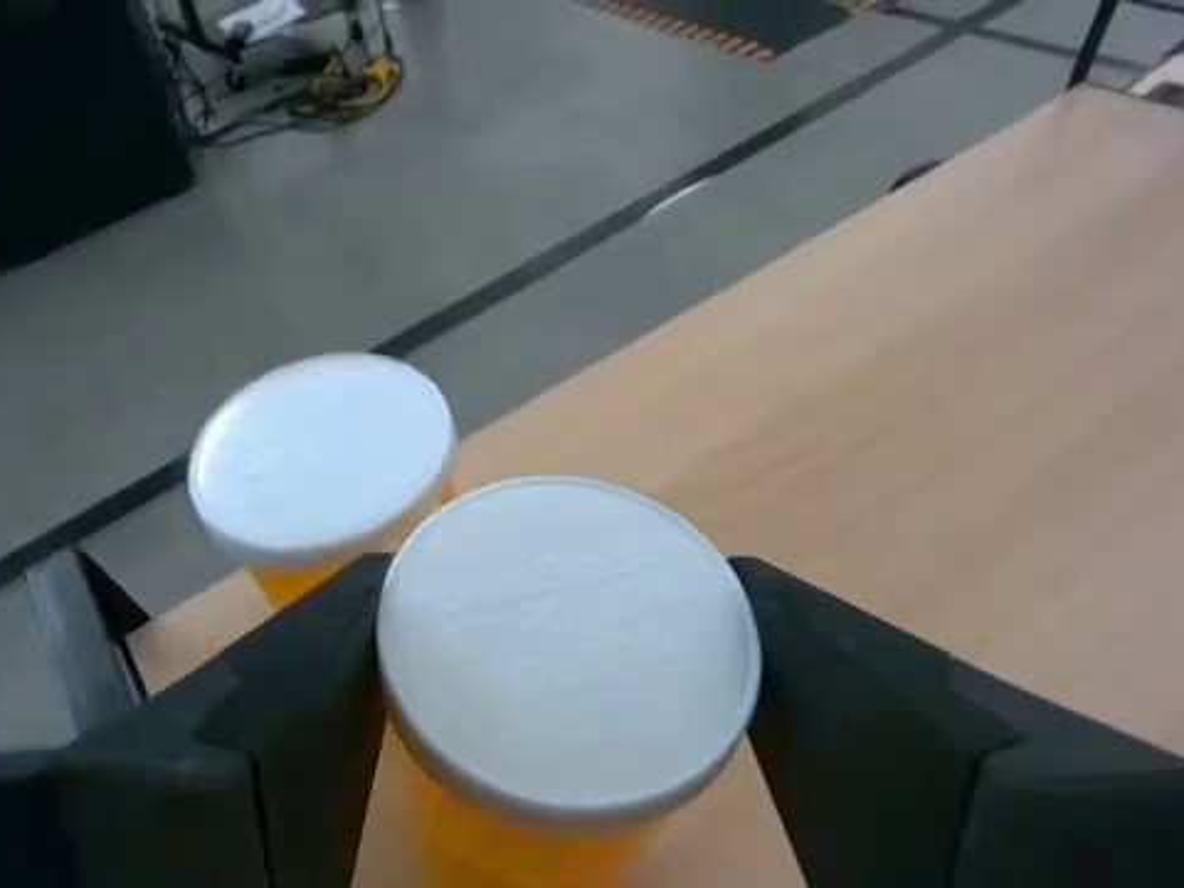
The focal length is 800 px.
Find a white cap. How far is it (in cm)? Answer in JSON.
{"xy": [571, 645], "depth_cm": 9.1}
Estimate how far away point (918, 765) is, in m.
0.065
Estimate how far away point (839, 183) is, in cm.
200.0
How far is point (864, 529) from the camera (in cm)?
18.7
